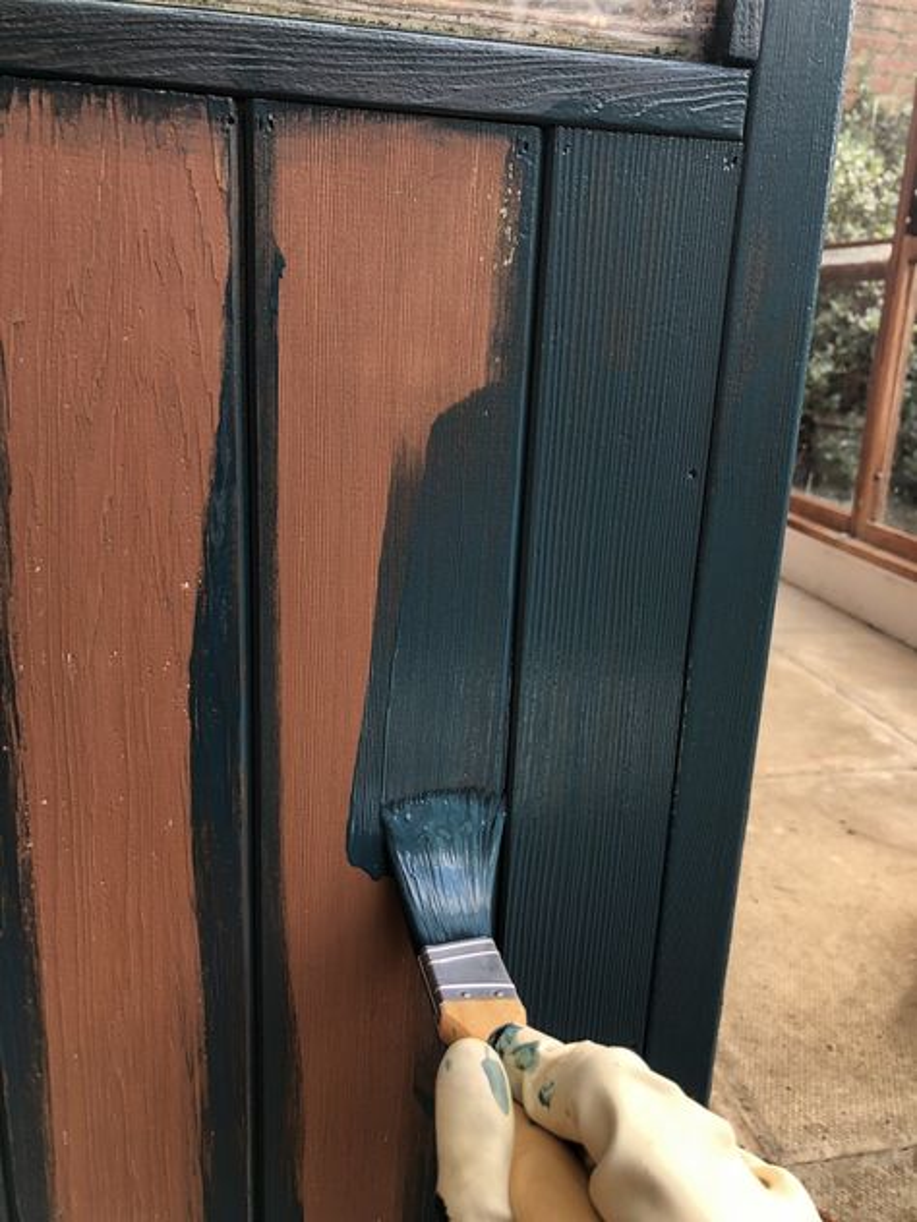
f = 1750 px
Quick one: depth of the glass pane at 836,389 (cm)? Its depth is about 331.5 cm.
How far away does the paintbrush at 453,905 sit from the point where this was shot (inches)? The paintbrush at 453,905 sits about 35.0 in away.
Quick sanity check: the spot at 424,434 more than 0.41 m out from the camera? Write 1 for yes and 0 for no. 1
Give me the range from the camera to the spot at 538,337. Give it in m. Somewhere near 0.842 m.
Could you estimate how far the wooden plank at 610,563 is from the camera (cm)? I'd say 88.9 cm.
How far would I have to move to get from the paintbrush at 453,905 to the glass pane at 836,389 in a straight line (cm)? Straight line: 259.3 cm.
